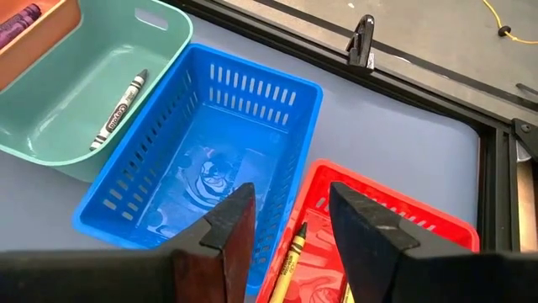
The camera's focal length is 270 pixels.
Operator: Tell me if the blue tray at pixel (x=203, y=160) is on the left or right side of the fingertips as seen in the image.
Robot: left
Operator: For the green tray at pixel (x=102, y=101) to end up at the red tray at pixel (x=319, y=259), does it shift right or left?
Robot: right
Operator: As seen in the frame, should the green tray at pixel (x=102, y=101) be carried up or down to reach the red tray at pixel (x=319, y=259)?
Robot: down
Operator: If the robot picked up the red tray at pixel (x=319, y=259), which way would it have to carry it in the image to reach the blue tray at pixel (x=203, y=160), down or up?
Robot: up
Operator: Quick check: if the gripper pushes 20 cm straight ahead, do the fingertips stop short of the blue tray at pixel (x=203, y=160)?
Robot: no
